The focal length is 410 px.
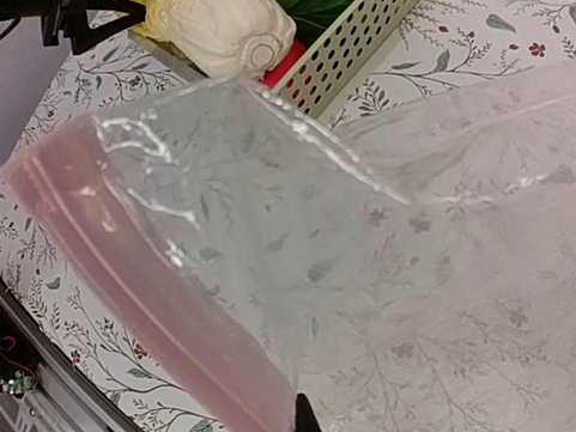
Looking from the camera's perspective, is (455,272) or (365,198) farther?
(365,198)

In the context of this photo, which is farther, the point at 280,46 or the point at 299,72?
the point at 299,72

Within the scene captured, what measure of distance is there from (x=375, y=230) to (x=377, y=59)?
164 mm

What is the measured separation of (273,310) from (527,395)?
0.666 feet

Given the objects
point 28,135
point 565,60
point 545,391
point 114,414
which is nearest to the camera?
point 545,391

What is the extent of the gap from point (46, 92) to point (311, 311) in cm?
52.2

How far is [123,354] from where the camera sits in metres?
0.357

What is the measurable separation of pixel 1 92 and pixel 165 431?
0.545 metres

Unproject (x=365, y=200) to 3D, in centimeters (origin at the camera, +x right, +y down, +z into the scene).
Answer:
(6.1, -1.2, 31.5)

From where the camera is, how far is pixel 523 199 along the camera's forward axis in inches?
11.03

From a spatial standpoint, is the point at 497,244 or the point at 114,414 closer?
the point at 497,244

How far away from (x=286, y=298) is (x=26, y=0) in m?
0.296

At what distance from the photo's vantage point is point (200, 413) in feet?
1.038

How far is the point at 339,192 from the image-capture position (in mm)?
317

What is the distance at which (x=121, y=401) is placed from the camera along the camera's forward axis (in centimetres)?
34.3

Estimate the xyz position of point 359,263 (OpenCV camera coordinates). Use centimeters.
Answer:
(5.5, 3.7, 30.9)

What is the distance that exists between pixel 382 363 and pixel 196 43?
0.264 metres

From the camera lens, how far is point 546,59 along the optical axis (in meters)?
0.299

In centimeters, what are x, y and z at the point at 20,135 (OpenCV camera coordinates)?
(-41.0, -12.0, 52.7)

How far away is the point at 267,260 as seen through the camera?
1.021 ft

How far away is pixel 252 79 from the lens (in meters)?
0.277

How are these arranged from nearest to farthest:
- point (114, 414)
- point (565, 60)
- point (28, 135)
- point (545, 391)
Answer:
point (545, 391), point (565, 60), point (114, 414), point (28, 135)

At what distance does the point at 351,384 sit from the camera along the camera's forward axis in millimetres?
286
